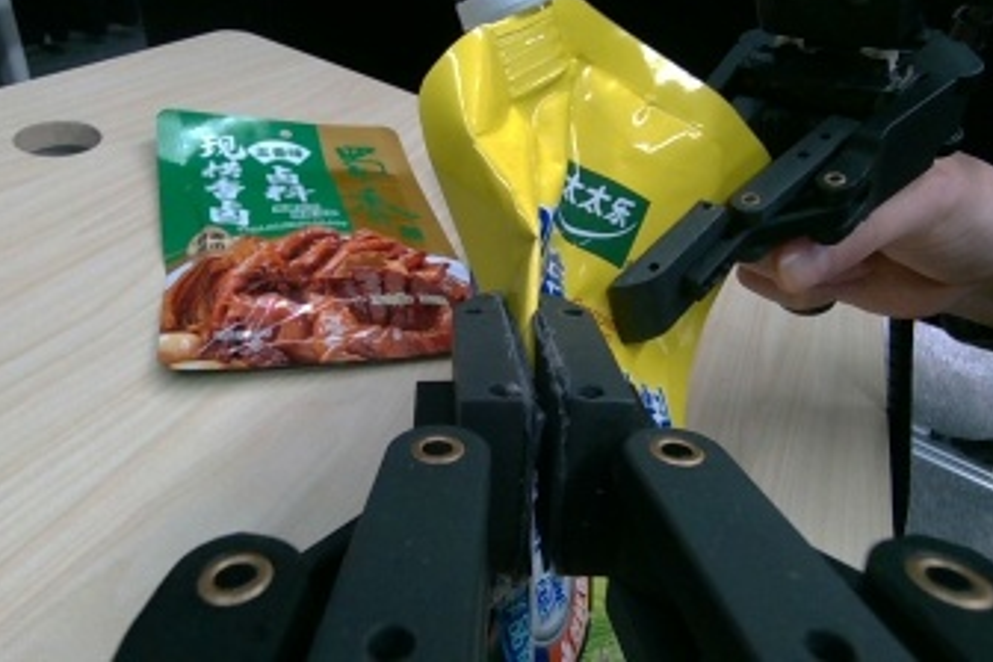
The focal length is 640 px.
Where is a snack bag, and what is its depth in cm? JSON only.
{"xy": [320, 279], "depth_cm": 32.7}
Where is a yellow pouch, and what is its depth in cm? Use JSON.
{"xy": [583, 140], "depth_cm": 16.2}
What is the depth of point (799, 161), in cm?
17.6
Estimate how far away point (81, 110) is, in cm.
43.7
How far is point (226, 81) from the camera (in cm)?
50.9
